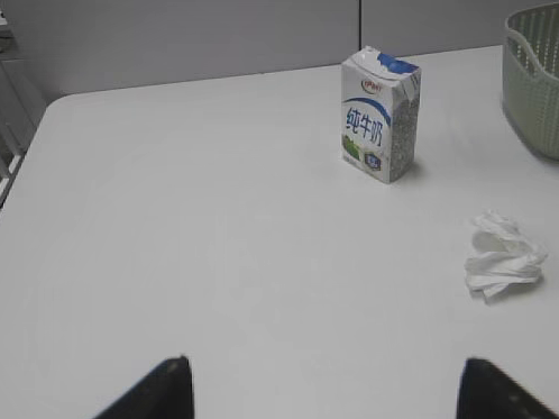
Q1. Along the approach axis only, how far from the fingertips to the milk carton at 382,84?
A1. 0.368 m

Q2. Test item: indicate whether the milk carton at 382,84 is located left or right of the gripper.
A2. Right

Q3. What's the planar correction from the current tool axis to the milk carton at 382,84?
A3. Right: 0.053 m, up: 0.038 m

